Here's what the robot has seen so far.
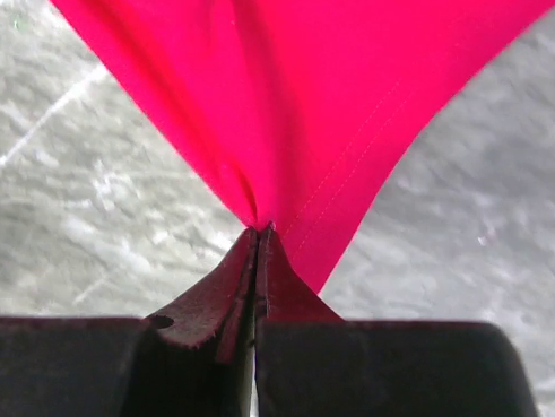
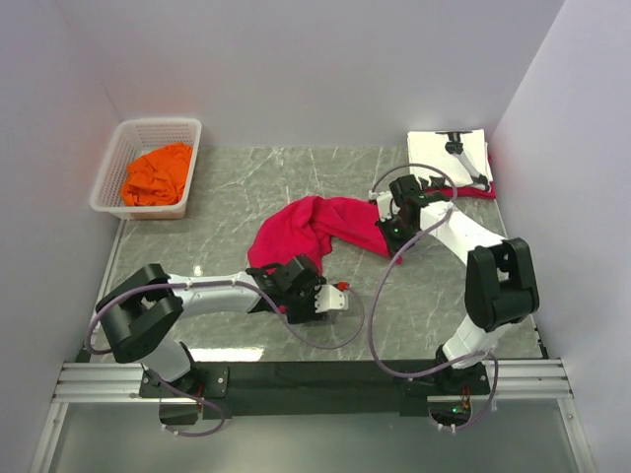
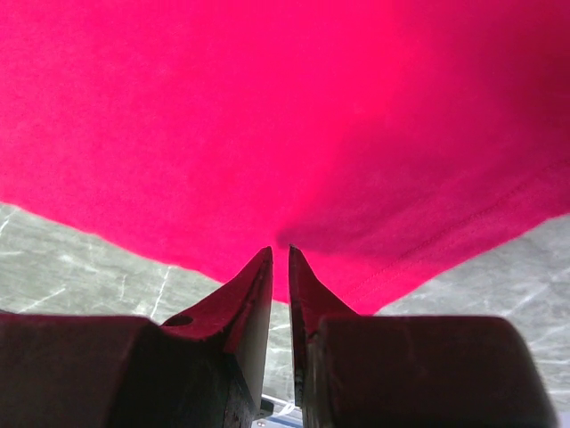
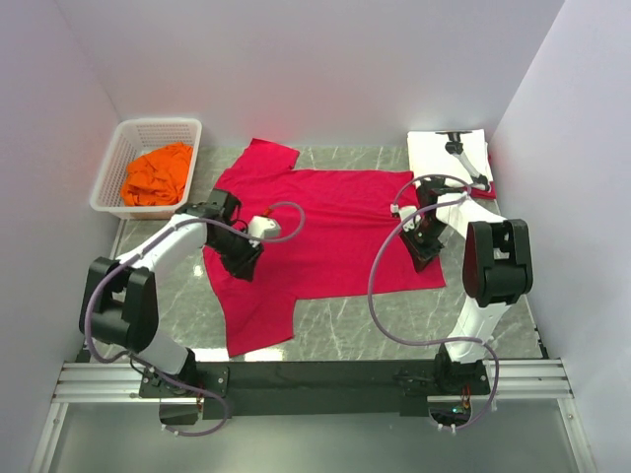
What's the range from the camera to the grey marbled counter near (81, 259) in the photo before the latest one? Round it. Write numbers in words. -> Twenty centimetres
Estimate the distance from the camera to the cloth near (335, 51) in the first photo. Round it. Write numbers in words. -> Sixteen centimetres
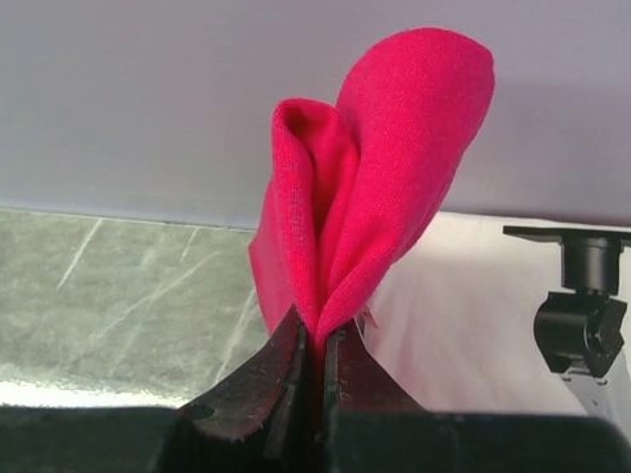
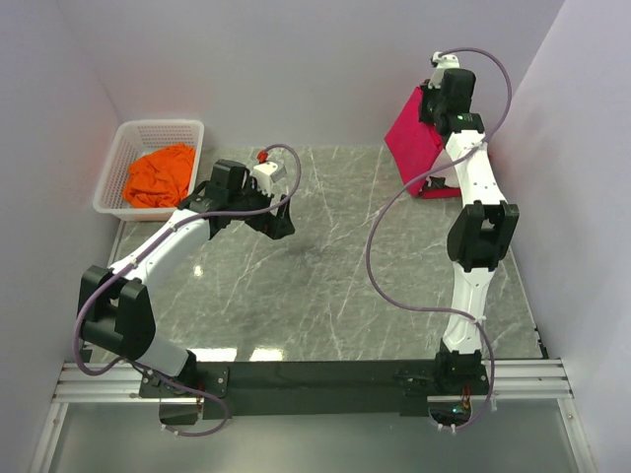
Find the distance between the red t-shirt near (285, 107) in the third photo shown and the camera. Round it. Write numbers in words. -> Eleven centimetres
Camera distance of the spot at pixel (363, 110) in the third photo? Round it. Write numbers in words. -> Eleven centimetres
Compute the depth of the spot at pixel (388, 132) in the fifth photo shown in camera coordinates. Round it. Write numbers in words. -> Fourteen centimetres
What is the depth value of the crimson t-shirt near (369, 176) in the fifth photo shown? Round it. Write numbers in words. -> Thirteen centimetres
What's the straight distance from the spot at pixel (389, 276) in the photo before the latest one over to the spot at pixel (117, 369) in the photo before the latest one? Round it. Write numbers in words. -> Twenty-two centimetres
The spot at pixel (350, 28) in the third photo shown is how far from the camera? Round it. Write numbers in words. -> Nine centimetres
